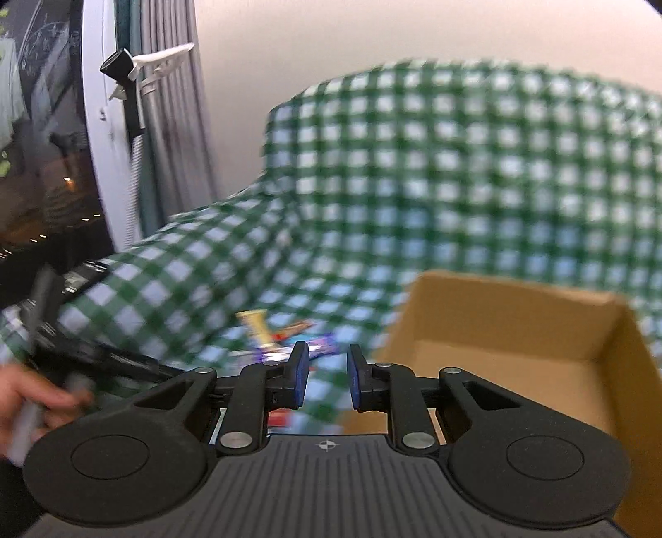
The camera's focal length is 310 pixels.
From the camera's point of view, is the cardboard box at (517, 331) or point (534, 438) farther away? Return JSON.
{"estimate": "cardboard box at (517, 331)"}

closest to cam between point (583, 265) and point (141, 334)? Return JSON.
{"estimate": "point (141, 334)"}

If I'm looking through this camera, how far away is point (245, 387) (centimeters)? Return JSON.
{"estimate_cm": 8.3}

is point (182, 216) more distant from the lens than point (292, 50)
Return JSON.
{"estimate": false}

Checking: how far is point (65, 286) from my camera right now (centimeters)? Return JSON.
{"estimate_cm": 31.4}

Give an estimate of the distance between point (534, 438) and the cardboard box at (517, 331). I need it in centimeters. Return JSON.
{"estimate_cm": 34.1}

